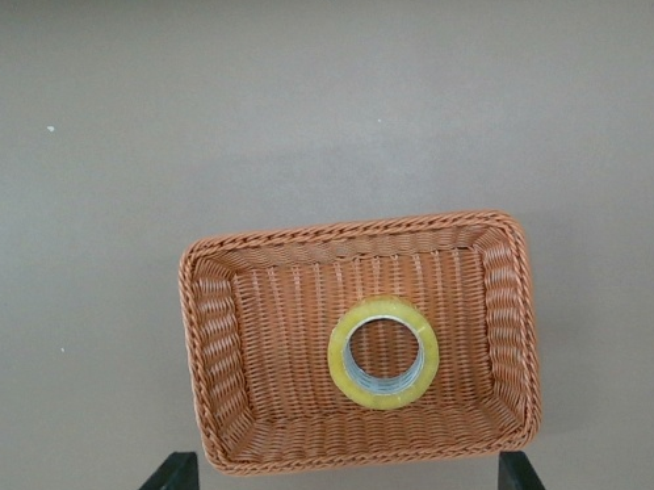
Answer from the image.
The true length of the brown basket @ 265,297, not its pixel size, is 34cm.
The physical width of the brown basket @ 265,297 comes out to 24cm.
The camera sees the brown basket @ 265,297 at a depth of 56cm.
